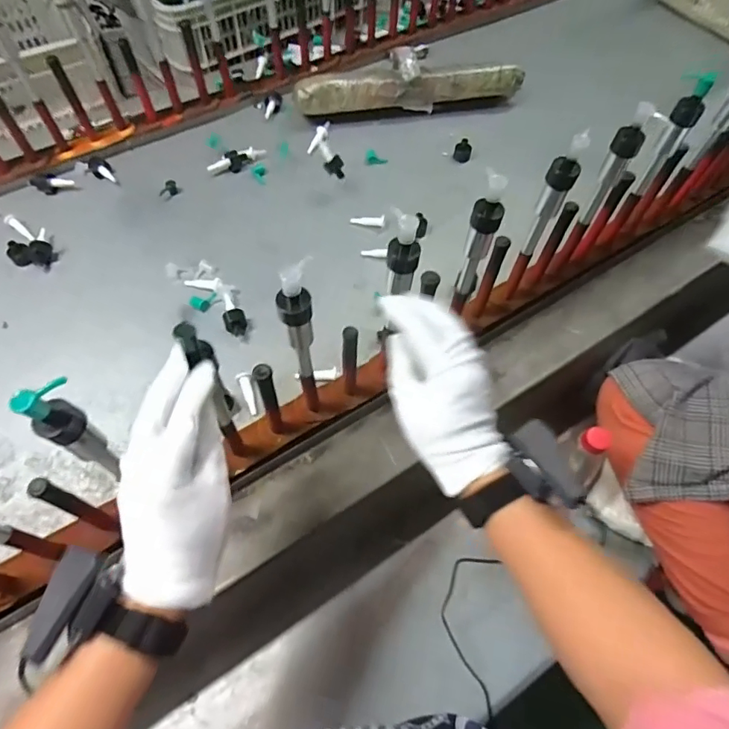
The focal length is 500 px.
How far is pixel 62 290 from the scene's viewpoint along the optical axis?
0.715 meters

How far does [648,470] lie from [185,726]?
0.668m

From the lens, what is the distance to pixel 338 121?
0.899 meters

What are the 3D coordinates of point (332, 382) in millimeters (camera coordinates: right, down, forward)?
(-40, 23, 616)

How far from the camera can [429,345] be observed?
41.6cm

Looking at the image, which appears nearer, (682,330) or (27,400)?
(27,400)

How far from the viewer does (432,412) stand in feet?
1.351

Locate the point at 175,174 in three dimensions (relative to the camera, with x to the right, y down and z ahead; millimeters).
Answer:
(-312, -315, 821)

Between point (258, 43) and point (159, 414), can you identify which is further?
point (258, 43)

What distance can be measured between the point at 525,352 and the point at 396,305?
0.329 meters

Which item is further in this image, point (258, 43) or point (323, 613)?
point (258, 43)

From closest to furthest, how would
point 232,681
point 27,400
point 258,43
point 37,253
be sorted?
point 27,400 → point 232,681 → point 37,253 → point 258,43

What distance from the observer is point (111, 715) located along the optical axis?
1.037 ft

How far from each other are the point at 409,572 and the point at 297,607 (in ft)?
0.523

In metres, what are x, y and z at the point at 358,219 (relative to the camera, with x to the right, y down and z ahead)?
(-0.009, -0.234, 0.803)

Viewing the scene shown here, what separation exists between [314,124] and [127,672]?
858 millimetres

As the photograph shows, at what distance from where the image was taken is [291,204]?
82.0 centimetres

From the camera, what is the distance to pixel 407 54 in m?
0.858

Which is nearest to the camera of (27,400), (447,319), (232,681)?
(27,400)

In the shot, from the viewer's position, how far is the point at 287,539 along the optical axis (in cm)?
55.5

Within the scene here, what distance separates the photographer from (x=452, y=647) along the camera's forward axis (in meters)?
0.638

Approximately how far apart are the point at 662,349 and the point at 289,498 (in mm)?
701

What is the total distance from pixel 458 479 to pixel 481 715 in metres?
0.400
